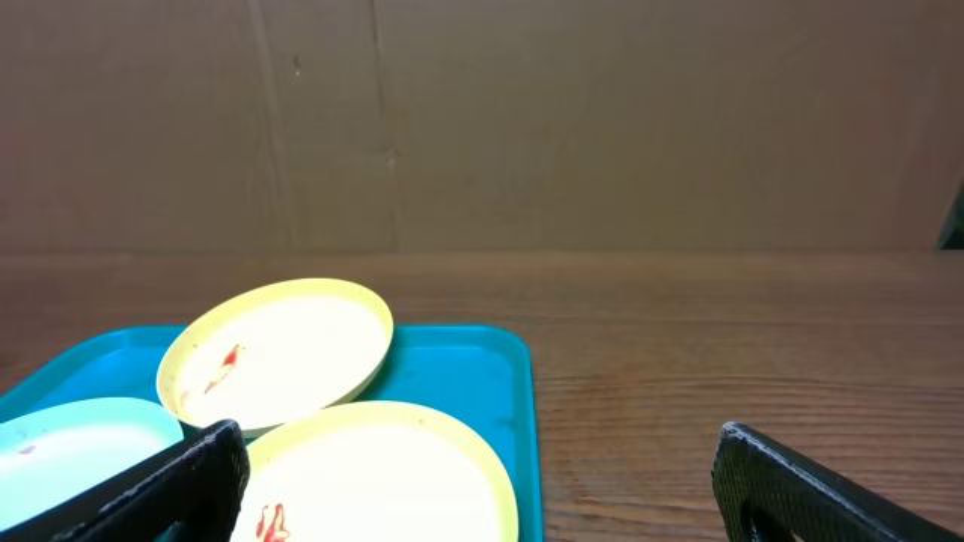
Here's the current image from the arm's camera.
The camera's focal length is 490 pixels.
[INFO] the yellow-green plate at x=279, y=354 left-right offset relative to the gripper (cm): left 17
[INFO] the yellow-green plate at x=279, y=354 forward distance from tips along the gripper's pointing direction (cm): 28
